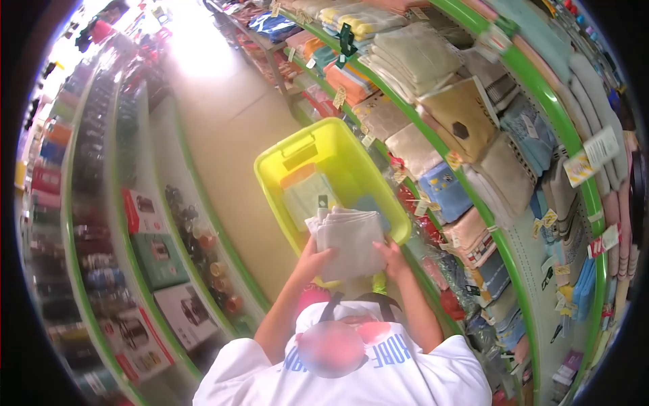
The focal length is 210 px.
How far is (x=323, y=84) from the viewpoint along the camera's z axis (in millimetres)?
872

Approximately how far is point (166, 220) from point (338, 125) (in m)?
1.137

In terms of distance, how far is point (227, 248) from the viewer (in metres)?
1.347

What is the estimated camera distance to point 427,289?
4.074 feet

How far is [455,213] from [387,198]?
25.3 cm

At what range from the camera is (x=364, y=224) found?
1.875 feet

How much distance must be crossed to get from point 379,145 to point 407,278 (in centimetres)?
51.1

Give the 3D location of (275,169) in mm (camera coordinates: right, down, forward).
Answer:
(-227, -116, 830)

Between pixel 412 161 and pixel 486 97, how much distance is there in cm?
36.0

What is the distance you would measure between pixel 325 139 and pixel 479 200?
0.683 m

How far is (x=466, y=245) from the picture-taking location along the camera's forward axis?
58.2 cm

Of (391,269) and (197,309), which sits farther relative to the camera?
(197,309)

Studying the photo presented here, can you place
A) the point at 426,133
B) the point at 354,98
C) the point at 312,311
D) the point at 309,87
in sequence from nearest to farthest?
1. the point at 426,133
2. the point at 312,311
3. the point at 354,98
4. the point at 309,87

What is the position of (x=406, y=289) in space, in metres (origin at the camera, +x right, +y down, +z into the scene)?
(0.199, 0.239, 0.475)

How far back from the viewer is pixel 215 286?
1168mm

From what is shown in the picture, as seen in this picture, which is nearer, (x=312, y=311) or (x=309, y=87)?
(x=312, y=311)

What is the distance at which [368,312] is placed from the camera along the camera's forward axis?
0.517 m

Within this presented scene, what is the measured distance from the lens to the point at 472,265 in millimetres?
590

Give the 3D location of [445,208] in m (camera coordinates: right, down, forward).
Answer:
(0.382, 0.035, 0.612)

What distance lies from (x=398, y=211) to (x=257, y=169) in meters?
0.541

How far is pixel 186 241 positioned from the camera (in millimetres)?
1197

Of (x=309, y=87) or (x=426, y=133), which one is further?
(x=309, y=87)

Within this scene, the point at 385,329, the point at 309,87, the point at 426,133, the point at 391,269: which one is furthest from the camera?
the point at 309,87
